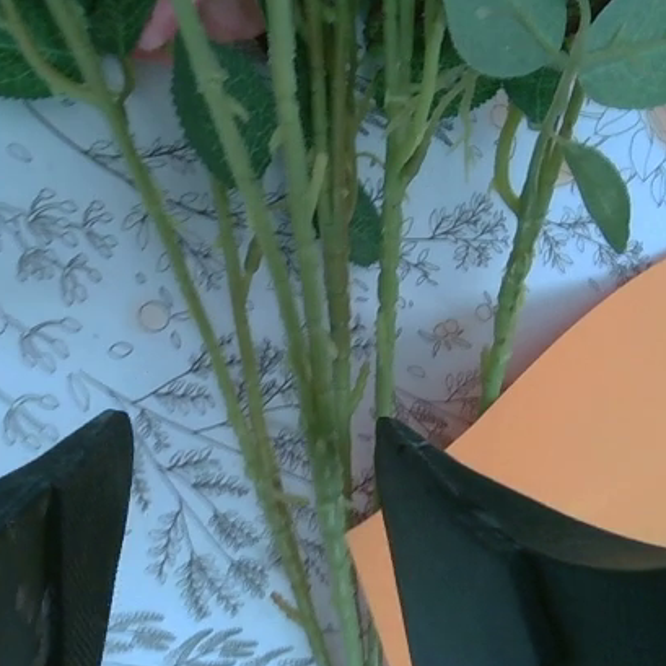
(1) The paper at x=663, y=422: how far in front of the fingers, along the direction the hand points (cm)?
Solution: I'd say 4.8 centimetres.
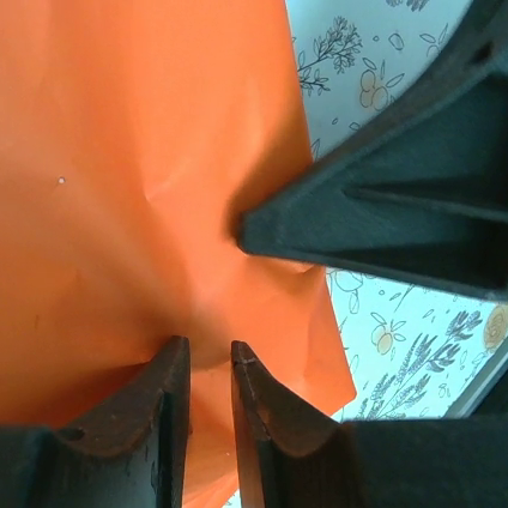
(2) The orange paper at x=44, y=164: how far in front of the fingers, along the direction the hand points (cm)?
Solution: I'd say 1.5 centimetres.
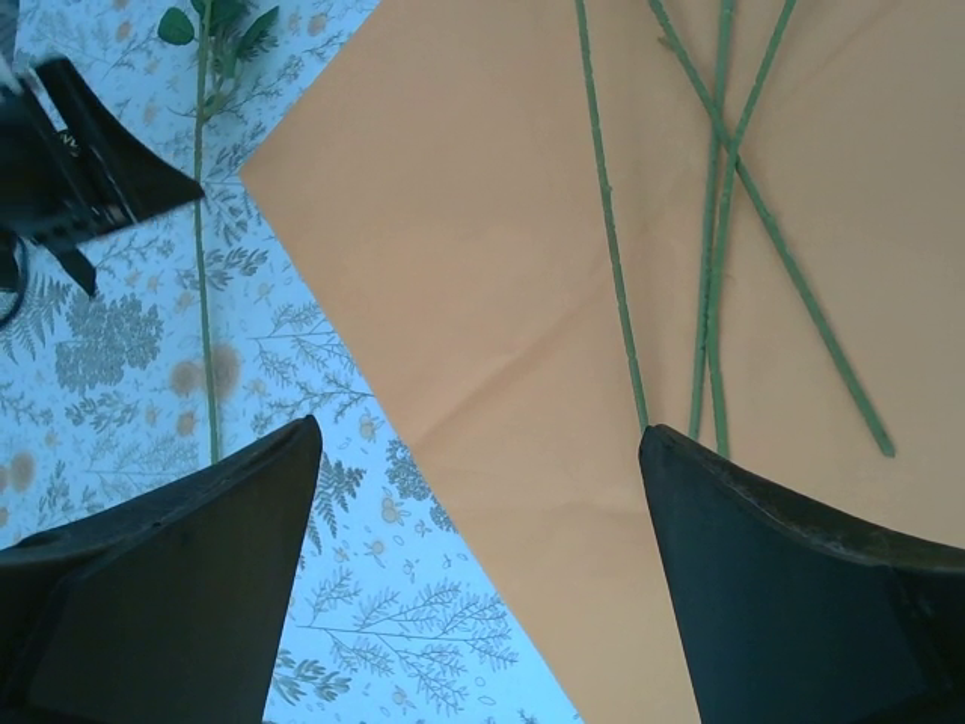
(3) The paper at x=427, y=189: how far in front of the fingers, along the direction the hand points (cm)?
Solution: I'd say 27.5 centimetres.
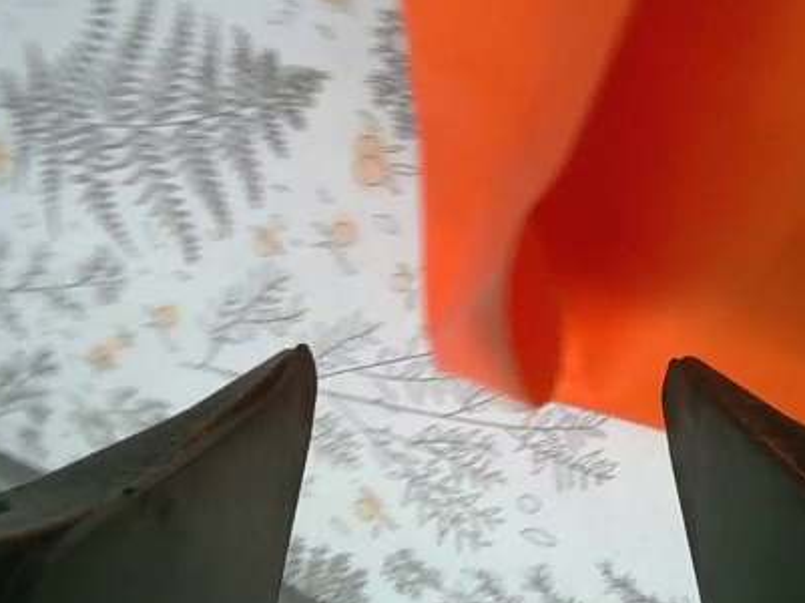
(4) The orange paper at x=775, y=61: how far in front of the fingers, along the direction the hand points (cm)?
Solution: I'd say 8.3 centimetres.
